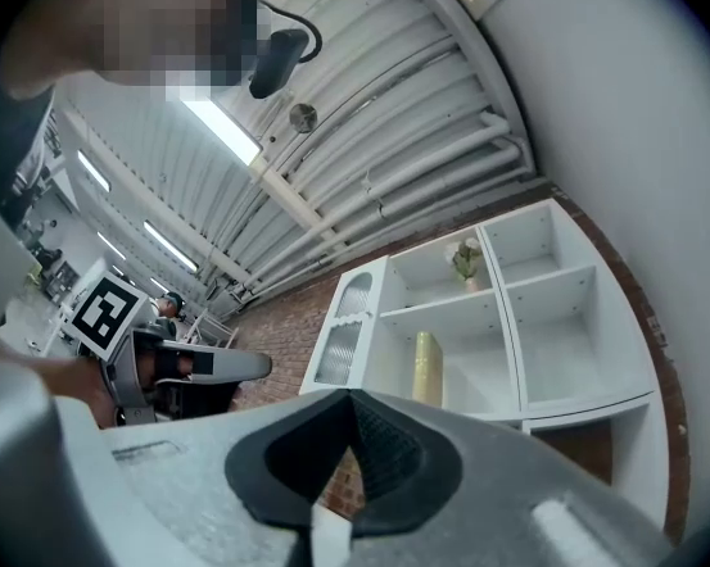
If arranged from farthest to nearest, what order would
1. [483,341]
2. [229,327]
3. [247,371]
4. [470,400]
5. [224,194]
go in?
[229,327], [224,194], [483,341], [470,400], [247,371]

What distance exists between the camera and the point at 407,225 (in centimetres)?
146.9

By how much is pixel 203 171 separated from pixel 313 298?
6.753 ft

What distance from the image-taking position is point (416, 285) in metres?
0.984

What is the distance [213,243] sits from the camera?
2865 millimetres

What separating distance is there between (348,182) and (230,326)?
3821mm

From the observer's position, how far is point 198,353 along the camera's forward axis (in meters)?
0.126

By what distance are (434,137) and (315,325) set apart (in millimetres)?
1779

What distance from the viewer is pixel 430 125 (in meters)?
1.150

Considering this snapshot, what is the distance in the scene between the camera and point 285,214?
6.959ft

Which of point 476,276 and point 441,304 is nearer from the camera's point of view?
point 441,304

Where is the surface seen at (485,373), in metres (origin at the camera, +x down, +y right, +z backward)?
(0.304, 0.445, -0.550)

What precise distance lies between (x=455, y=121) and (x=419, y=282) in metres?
1.247

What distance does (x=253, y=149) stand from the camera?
119.0 cm

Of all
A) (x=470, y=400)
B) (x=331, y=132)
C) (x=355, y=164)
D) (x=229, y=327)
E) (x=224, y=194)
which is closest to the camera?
(x=470, y=400)

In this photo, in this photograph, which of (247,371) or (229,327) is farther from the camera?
(229,327)

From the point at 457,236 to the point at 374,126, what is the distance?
117.6 centimetres

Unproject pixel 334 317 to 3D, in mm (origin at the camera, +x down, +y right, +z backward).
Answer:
(157, -94, -879)

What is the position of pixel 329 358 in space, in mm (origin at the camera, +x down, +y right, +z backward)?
(295, -101, -727)

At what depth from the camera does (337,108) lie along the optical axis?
1.178m

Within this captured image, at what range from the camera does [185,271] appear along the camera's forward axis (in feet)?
13.070

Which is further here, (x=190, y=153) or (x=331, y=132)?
(x=190, y=153)

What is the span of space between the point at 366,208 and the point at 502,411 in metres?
1.536
